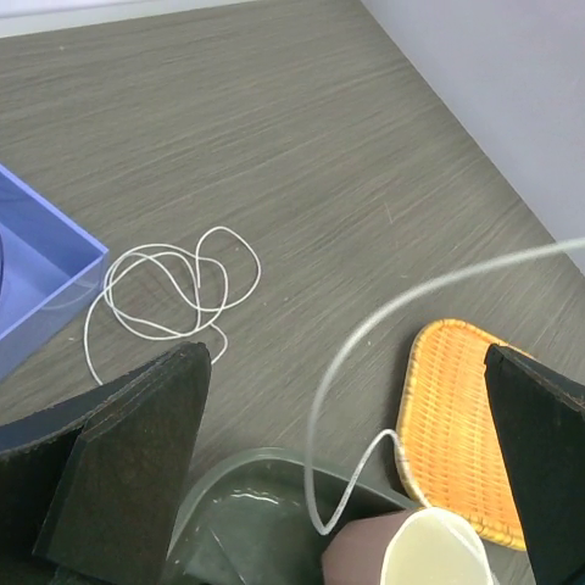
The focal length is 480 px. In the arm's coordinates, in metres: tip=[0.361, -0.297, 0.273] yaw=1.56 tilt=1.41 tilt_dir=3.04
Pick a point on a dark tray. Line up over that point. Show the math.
Dark tray: at (243, 529)
Where the gripper would land: (194, 472)
Error right in the picture ≈ 0.039 m
Error up in the picture ≈ -0.038 m
Picture right, in the arm's axes = (cos(yaw), sin(yaw)) = (cos(1.56), sin(1.56)) = (0.011, 1.000)
Picture up, in the arm's axes = (-sin(yaw), cos(yaw)) = (-1.000, 0.011)
Move = error right × picture right + error up × picture up = 0.039 × (0.011, 1.000) + (-0.038) × (-1.000, 0.011) = (0.038, 0.039) m
Goal = tip + move = (0.361, -0.297) + (0.038, 0.039) = (0.399, -0.258) m
Length of the move = √(0.038² + 0.039²) = 0.054 m
Lined up to begin with (within 0.02 m)? 0.054 ≥ 0.02, so no
